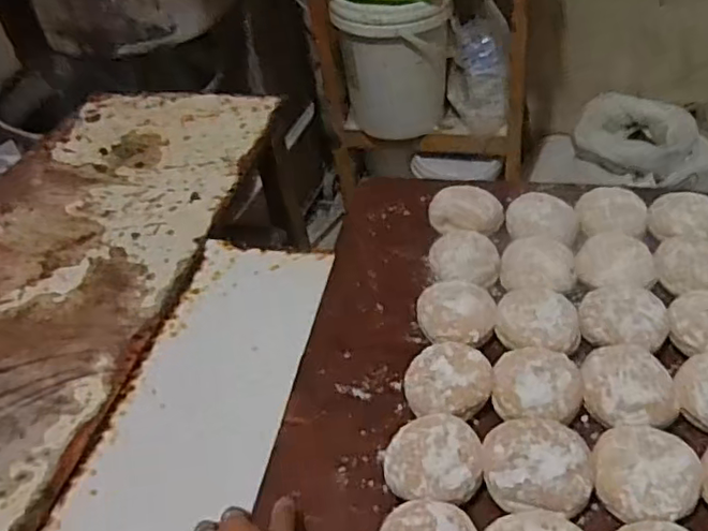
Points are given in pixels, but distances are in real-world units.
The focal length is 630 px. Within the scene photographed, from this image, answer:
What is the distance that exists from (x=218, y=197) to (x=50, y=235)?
23.3 cm

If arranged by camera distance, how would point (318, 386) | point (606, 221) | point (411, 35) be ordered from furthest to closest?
1. point (411, 35)
2. point (606, 221)
3. point (318, 386)

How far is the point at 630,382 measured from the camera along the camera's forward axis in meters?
0.58

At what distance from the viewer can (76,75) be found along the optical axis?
1.56 m

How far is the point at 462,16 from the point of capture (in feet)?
5.23

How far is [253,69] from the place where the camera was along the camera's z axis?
1703mm

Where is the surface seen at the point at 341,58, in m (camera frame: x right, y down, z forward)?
(-0.030, -0.556, 1.696)

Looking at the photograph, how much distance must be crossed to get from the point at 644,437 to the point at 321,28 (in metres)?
1.38

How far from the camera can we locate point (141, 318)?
0.80 m

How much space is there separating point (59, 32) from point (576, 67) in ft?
4.58

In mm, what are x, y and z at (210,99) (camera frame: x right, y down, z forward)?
(-256, -302, 1167)

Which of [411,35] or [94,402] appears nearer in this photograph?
[94,402]

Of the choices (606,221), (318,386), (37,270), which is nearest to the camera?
(318,386)

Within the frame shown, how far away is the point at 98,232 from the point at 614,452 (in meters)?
0.73

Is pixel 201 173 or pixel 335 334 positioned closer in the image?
pixel 335 334

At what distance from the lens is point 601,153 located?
1.62m

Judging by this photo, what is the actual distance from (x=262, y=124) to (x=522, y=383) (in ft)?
2.18

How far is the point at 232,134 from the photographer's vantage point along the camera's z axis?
1.05 meters

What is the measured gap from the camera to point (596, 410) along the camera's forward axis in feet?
1.88

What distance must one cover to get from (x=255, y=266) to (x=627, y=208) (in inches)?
18.38

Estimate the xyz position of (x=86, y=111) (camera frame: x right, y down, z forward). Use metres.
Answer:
(-0.479, -0.280, 1.187)

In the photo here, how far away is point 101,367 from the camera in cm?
74.9

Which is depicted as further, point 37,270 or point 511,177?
point 511,177
